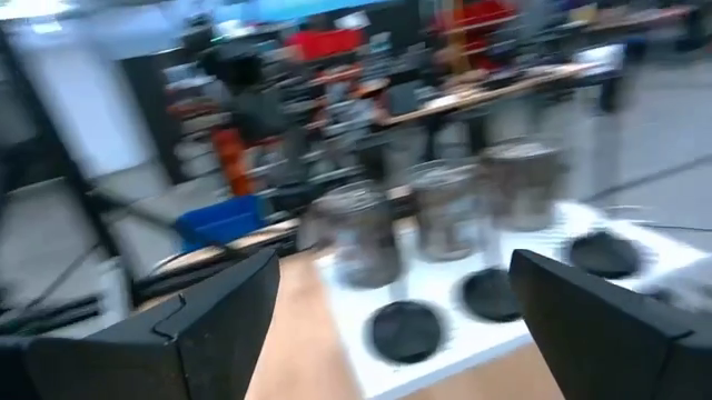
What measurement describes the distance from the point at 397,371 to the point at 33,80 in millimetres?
694

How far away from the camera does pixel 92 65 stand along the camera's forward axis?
159.27 inches

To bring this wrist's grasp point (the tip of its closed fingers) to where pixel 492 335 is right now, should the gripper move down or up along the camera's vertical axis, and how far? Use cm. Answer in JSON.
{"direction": "down", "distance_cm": 8.6}

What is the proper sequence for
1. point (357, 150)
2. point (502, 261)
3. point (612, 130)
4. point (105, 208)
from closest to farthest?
point (357, 150) < point (502, 261) < point (105, 208) < point (612, 130)

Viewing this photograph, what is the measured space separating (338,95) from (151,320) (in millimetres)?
2372

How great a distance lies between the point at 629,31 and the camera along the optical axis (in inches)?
179.14

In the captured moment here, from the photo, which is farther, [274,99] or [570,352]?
[274,99]

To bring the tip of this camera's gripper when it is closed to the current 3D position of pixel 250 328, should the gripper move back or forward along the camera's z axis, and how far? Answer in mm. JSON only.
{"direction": "back", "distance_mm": 22}

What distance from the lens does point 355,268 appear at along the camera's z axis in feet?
1.210

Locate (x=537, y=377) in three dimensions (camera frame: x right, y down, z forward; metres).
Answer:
(0.197, 0.192, 0.394)

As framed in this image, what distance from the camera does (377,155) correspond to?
0.240 metres

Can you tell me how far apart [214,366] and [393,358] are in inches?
9.11

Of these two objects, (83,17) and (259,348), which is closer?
(259,348)

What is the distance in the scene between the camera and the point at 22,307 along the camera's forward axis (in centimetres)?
69.4

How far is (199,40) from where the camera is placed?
0.485 meters

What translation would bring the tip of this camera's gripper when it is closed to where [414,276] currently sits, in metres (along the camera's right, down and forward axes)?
(0.049, 0.059, 0.274)

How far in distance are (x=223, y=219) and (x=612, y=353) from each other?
2533 millimetres

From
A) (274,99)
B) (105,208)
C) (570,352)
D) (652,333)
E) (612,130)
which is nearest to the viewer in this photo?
(652,333)

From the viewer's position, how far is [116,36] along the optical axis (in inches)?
154.95

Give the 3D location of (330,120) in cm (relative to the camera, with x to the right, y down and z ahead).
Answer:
(-18.1, -54.2, 235.8)

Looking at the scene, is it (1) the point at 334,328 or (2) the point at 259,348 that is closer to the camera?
(2) the point at 259,348

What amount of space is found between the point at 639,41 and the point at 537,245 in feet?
19.148

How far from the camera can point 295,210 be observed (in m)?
0.753

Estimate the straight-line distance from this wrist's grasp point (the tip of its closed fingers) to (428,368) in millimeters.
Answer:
197

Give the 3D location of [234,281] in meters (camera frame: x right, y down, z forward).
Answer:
(-0.028, 0.018, 0.082)

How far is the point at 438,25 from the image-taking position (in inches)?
116.16

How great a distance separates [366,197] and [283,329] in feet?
0.986
